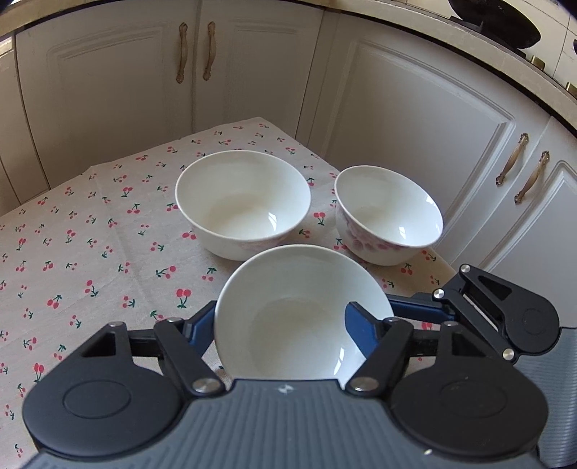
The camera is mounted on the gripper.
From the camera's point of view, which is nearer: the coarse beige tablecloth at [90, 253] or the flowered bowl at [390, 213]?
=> The coarse beige tablecloth is closer.
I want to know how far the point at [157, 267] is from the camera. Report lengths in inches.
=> Somewhere near 8.3 in.
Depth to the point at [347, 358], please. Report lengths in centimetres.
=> The camera is 14.9 cm from the point at [347, 358].
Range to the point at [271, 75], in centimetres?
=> I'd say 62.8 cm.
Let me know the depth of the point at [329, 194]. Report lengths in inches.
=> 11.9 in from the camera.
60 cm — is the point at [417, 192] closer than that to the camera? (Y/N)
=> Y
